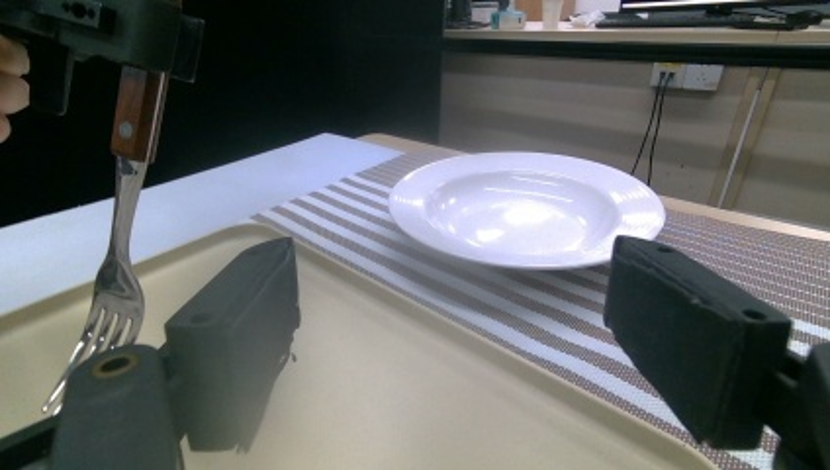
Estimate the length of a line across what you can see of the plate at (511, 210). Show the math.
Physical size ≈ 20.1 cm
Edges: (392, 211), (664, 211)
Size in pixels = 664 − 392 = 272 px
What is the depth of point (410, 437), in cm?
19.6
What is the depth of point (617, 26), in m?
1.353
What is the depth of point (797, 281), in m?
0.287
